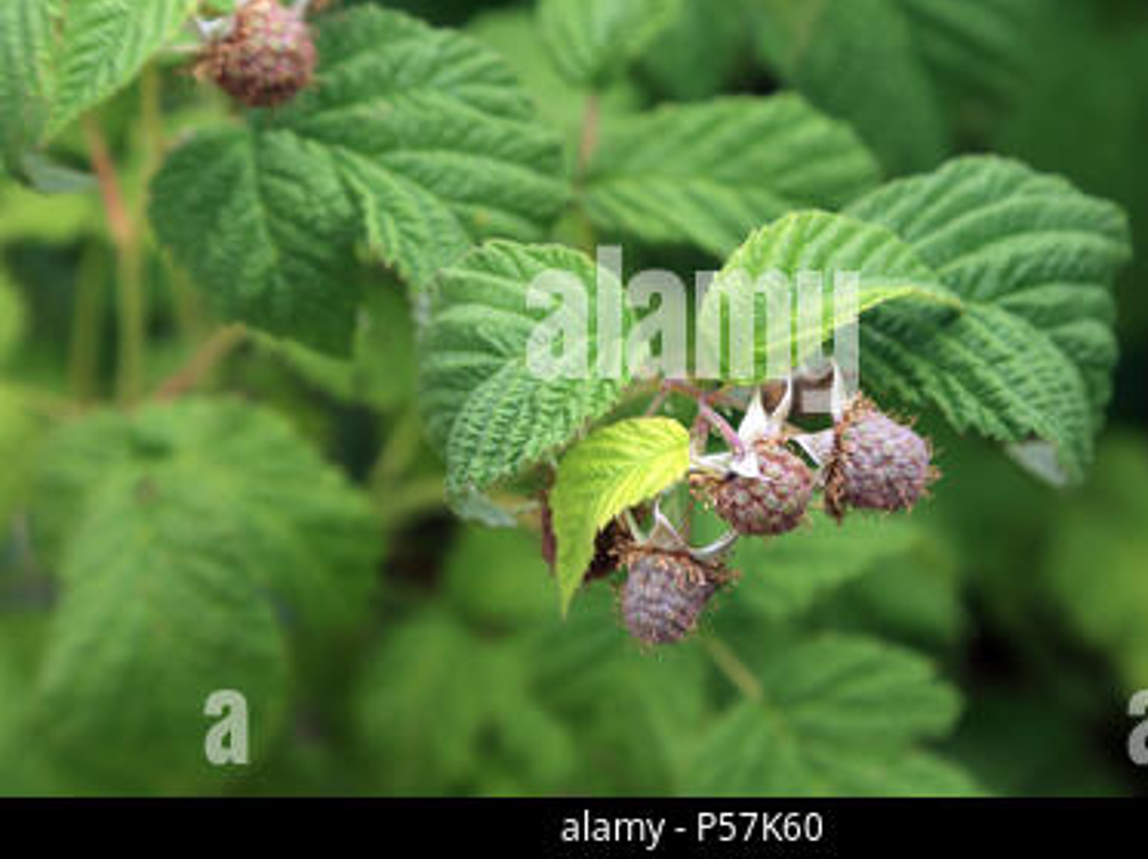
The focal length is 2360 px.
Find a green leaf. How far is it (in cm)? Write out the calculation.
Location: (358, 177)
Endpoints: (180, 260), (524, 96)
Apparent size = sqrt((524 - 180)**2 + (260 - 96)**2) = 381 px
Actual size ~ 4.7 cm
Depth = focal length * actual size / apparent size = 2360 * 4.7 / 381 = 29.1 cm
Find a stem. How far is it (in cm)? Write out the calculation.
Location: (124, 266)
Endpoints: (93, 118), (136, 398)
Apparent size = sqrt((136 - 93)**2 + (398 - 118)**2) = 283 px
Actual size ~ 4.3 cm
Depth = focal length * actual size / apparent size = 2360 * 4.3 / 283 = 35.9 cm
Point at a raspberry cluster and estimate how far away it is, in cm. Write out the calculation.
Location: (755, 500)
Endpoints: (586, 580), (900, 423)
Apparent size = sqrt((900 - 586)**2 + (580 - 423)**2) = 351 px
Actual size ~ 3.9 cm
Depth = focal length * actual size / apparent size = 2360 * 3.9 / 351 = 26.2 cm
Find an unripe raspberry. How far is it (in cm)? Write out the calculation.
Location: (875, 463)
Endpoints: (863, 398), (887, 509)
Apparent size = sqrt((887 - 863)**2 + (509 - 398)**2) = 114 px
Actual size ~ 1.3 cm
Depth = focal length * actual size / apparent size = 2360 * 1.3 / 114 = 26.9 cm
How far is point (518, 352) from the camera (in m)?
0.264
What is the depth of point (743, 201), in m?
0.318
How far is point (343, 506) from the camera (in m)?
0.346
